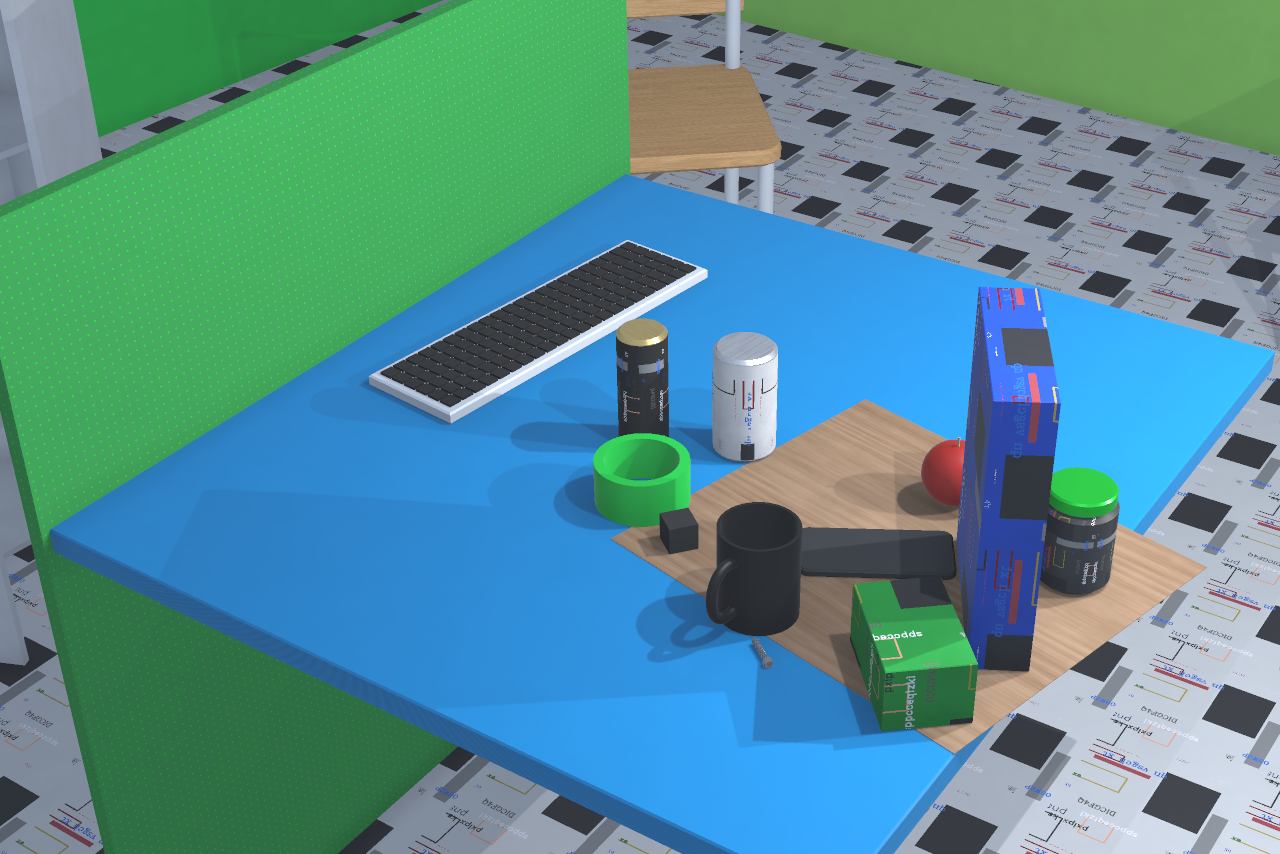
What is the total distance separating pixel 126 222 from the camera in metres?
1.82

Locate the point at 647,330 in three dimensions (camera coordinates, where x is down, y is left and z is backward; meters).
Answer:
(-0.098, -0.008, -1.900)

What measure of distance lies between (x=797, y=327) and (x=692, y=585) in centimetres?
51.2

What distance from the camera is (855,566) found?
1763 millimetres

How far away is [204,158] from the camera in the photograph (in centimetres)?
188.3

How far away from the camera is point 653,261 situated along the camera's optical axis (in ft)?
7.50

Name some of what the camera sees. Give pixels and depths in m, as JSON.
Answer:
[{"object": "mug", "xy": [756, 575], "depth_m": 1.655}, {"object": "bolt", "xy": [762, 654], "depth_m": 1.659}]

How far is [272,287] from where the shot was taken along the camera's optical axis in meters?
2.02

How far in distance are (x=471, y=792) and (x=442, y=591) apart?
85.4cm

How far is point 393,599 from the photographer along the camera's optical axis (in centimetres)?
174.8

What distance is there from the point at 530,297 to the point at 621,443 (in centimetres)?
38.8

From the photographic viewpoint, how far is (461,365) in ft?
6.83

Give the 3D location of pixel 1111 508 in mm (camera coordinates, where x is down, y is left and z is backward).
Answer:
(74, -426, -1689)

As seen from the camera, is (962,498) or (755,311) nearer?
(962,498)

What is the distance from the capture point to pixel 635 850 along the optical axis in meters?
2.44

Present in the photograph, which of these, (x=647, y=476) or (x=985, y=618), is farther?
(x=647, y=476)

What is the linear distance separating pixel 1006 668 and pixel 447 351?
0.77m

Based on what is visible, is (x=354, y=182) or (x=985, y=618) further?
(x=354, y=182)
